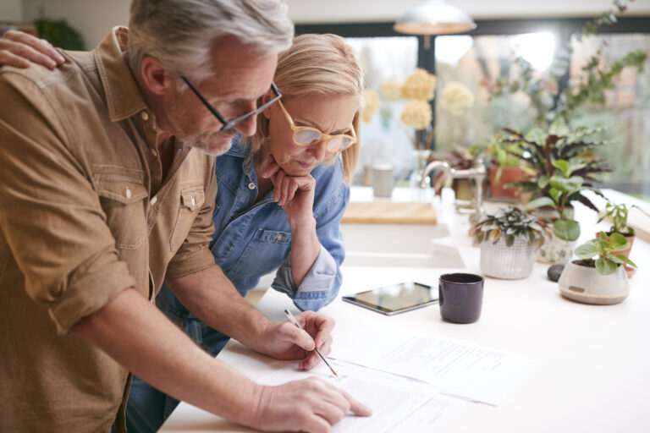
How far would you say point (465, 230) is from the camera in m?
2.60

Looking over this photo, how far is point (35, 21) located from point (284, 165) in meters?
5.00

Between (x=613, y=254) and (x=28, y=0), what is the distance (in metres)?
5.92

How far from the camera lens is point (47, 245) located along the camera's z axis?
2.72 feet

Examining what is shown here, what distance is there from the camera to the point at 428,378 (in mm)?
1113

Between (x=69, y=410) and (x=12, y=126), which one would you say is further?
(x=69, y=410)

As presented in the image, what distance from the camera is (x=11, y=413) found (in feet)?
3.42

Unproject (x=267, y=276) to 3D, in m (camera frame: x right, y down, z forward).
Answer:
(-0.26, 0.27, 2.73)

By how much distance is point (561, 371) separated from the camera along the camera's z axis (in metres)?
1.17

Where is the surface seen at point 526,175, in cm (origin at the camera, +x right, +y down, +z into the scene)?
(97, -20, 296)

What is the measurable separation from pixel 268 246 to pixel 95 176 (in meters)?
0.67

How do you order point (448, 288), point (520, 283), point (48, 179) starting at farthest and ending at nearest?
point (520, 283) > point (448, 288) > point (48, 179)

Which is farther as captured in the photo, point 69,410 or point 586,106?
point 586,106

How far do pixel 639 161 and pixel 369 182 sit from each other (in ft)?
10.1

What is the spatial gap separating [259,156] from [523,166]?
74.6 inches

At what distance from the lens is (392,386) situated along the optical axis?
1.09 m

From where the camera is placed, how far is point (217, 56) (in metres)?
0.91

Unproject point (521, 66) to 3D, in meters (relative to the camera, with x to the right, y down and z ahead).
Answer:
(1.27, -0.97, 3.96)

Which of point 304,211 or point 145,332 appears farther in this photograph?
point 304,211

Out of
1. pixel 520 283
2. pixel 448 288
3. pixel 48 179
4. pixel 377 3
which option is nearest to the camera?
pixel 48 179

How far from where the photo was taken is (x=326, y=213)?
1.57 m

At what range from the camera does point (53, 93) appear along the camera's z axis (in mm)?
907

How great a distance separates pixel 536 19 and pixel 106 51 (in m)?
5.10
